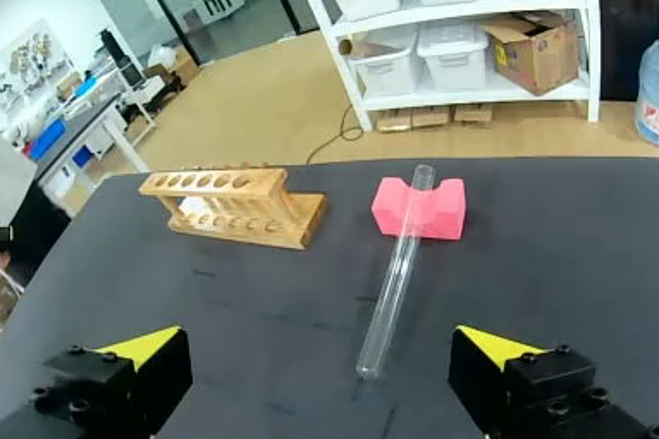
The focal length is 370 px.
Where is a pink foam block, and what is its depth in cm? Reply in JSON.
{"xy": [444, 204], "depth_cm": 30.7}
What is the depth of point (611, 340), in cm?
20.1
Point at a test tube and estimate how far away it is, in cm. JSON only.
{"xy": [382, 324], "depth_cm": 28.6}
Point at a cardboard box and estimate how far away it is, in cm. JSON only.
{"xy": [535, 54], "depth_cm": 116.9}
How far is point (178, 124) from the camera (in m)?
3.037
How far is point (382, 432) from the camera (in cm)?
22.9
